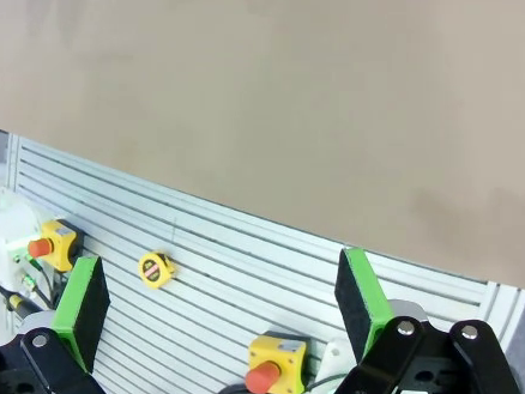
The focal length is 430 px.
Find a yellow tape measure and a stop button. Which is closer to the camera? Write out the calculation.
Yellow tape measure: at (152, 266), depth ~ 70.2 cm
Stop button: at (267, 369), depth ~ 52.1 cm
Compare the depths: 52.1 < 70.2
Closer to the camera: stop button
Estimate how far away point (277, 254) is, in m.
0.60
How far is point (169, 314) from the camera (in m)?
0.71
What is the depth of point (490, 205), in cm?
32.9
